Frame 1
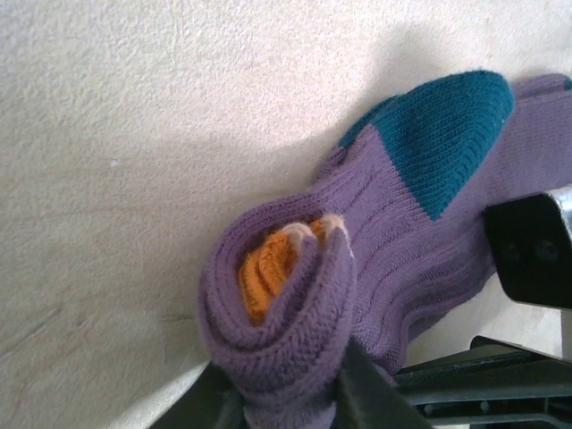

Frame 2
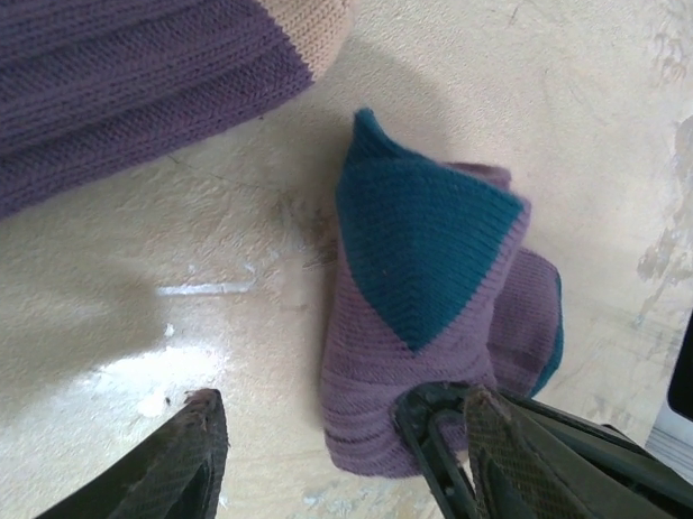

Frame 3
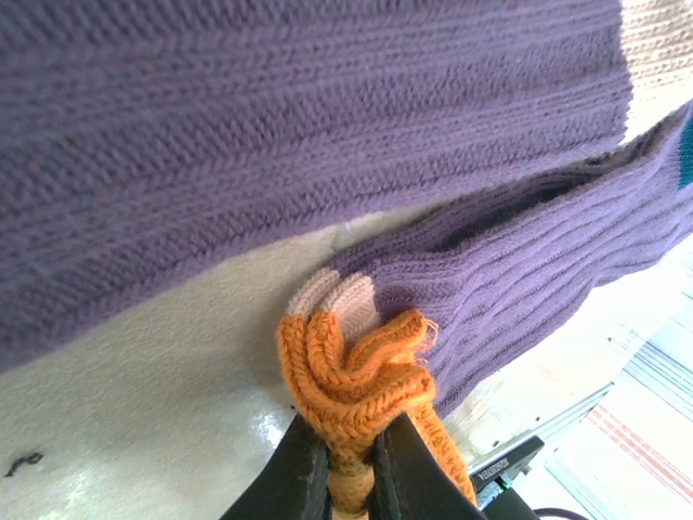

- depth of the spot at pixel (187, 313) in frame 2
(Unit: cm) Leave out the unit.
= 11.0
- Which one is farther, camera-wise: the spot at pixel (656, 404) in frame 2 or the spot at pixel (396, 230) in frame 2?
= spot at pixel (656, 404) in frame 2
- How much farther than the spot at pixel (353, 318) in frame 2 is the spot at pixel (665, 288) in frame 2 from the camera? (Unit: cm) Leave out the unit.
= 22.6
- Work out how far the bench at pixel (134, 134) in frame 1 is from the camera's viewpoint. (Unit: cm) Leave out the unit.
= 7.6
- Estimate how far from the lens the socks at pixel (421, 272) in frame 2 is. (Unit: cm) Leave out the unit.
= 10.8
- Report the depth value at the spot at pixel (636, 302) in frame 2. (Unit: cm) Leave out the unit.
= 31.5
